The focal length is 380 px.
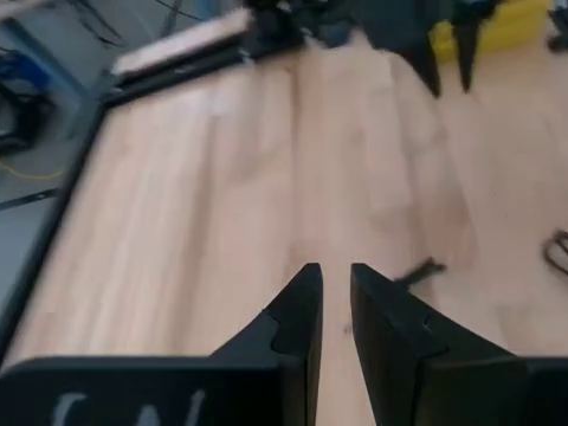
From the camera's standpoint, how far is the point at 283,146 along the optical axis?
515 millimetres

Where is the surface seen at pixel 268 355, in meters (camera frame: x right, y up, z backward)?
(-0.002, -0.022, -0.059)

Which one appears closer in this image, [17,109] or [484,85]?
[484,85]

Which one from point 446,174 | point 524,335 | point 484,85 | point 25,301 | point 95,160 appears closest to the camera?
point 524,335

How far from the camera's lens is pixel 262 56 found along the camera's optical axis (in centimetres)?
64.3

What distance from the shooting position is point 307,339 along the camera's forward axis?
64 millimetres

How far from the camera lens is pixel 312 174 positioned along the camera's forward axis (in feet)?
1.531

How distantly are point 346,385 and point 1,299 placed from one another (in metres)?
2.321

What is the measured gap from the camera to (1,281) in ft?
7.027

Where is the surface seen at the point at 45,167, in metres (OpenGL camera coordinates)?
(-1.616, 0.310, -2.667)

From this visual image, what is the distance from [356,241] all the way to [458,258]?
0.099m

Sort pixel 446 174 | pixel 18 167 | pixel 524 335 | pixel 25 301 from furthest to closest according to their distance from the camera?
pixel 18 167 > pixel 25 301 > pixel 446 174 > pixel 524 335

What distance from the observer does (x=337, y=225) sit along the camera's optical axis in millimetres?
412

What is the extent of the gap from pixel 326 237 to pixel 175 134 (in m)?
0.346

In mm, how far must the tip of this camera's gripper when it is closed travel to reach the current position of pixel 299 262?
299

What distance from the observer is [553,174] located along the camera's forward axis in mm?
349

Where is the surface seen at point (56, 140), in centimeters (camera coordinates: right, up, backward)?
(-163.9, 52.5, -282.9)

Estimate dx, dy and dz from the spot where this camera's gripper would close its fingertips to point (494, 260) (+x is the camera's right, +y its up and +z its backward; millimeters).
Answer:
(170, -22, -219)

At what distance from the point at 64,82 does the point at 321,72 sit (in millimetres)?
2943

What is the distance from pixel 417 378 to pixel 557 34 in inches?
20.74

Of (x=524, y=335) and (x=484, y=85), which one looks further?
(x=484, y=85)

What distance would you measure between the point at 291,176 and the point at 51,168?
8.763 ft

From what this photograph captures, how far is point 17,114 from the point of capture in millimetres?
2902

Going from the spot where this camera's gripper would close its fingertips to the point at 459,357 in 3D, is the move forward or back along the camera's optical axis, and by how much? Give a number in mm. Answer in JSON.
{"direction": "back", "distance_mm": 52}

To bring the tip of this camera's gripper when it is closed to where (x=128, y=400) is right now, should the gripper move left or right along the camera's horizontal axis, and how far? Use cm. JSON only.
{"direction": "left", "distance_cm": 3.0}

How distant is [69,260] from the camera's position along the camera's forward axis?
55.9 centimetres

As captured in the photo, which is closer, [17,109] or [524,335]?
[524,335]
